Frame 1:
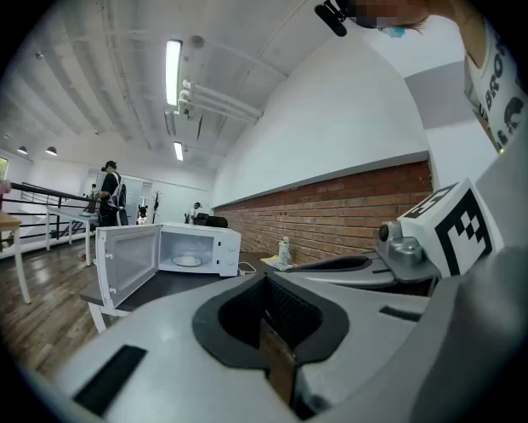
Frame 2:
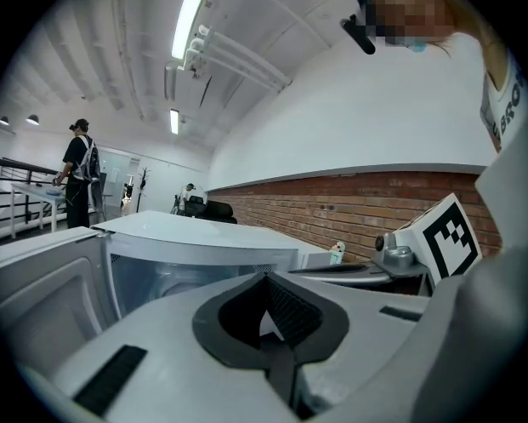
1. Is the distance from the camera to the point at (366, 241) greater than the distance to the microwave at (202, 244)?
yes
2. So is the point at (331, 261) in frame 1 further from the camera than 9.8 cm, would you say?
yes
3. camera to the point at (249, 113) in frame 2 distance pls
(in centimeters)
I'd say 218 cm.
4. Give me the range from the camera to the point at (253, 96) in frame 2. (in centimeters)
Looks like 185 cm.
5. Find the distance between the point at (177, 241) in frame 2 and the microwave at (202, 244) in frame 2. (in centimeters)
About 4 cm apart.
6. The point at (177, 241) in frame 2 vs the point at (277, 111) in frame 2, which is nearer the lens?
The point at (177, 241) in frame 2 is closer.
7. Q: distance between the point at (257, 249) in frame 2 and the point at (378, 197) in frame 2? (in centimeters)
79 cm
